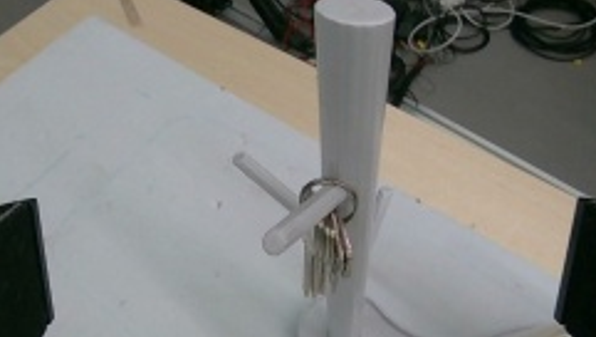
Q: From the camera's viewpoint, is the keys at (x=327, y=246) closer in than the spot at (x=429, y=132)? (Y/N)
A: Y.
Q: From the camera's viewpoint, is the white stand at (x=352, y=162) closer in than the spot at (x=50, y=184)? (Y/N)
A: Y.
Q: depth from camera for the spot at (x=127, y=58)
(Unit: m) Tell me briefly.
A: The camera is separated from the spot at (x=127, y=58) by 0.517 meters.
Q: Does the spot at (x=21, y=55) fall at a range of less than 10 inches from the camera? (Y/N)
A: N.
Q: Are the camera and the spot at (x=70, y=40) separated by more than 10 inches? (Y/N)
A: Y.
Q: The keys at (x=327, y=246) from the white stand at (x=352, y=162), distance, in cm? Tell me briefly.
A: The keys at (x=327, y=246) and the white stand at (x=352, y=162) are 3.8 centimeters apart.
